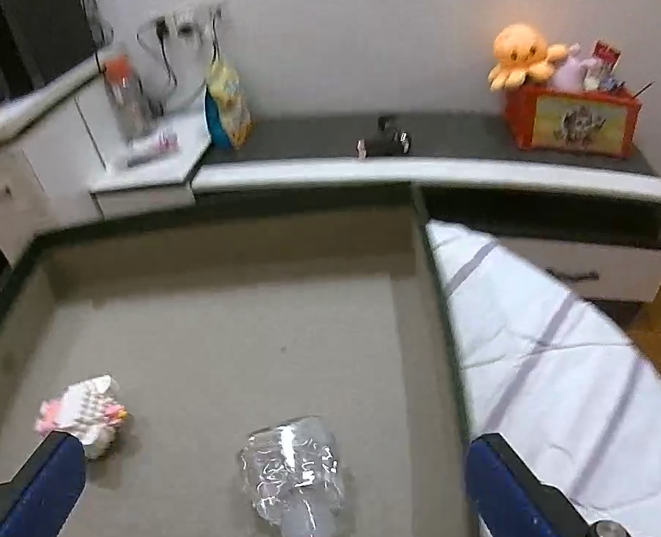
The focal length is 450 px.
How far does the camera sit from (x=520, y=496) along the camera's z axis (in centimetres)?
7.9

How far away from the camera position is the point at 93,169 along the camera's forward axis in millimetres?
1094

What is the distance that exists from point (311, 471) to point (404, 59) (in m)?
1.17

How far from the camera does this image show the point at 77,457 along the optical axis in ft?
0.30

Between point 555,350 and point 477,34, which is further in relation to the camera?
point 477,34

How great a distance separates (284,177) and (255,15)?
0.50 m

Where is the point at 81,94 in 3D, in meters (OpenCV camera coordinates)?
(-0.645, -0.484, 1.022)

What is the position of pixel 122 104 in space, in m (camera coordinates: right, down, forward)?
(-0.583, -0.490, 1.157)

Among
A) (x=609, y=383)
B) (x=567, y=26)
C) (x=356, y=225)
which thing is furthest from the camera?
(x=567, y=26)

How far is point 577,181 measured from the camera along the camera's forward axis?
2.945 ft

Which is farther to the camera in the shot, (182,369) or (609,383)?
(182,369)

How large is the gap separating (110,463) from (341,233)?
0.20 m

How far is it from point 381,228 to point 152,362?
0.17 m

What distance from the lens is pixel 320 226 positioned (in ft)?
0.95

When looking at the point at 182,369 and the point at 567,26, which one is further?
the point at 567,26

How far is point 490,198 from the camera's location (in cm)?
95.9

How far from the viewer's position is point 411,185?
10.57 inches

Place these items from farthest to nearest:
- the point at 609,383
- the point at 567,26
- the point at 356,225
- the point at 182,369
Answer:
the point at 567,26, the point at 356,225, the point at 182,369, the point at 609,383

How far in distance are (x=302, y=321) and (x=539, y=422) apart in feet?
0.48

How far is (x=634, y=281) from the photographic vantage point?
0.99 meters

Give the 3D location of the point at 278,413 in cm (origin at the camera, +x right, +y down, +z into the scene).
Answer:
(-2.6, 7.4, 22.4)

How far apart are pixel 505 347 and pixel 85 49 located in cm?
131.8

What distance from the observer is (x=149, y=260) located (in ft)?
0.99
